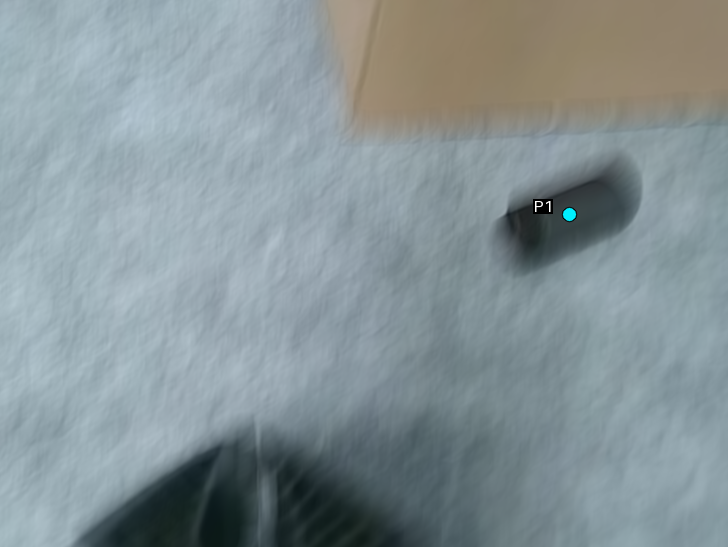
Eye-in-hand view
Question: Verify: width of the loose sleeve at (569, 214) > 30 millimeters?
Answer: nope

